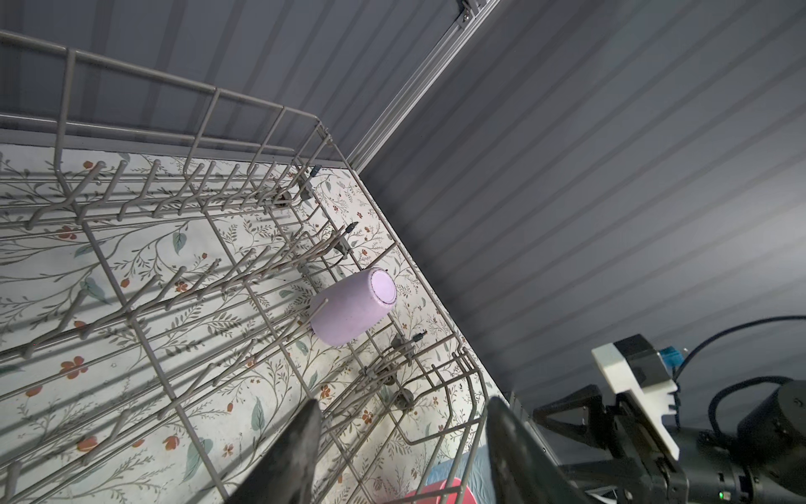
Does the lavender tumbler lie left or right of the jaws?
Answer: The lavender tumbler is positioned to the gripper's left.
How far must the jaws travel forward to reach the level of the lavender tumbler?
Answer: The lavender tumbler lies ahead of the gripper tips, along the gripper axis, by 0.217 m.
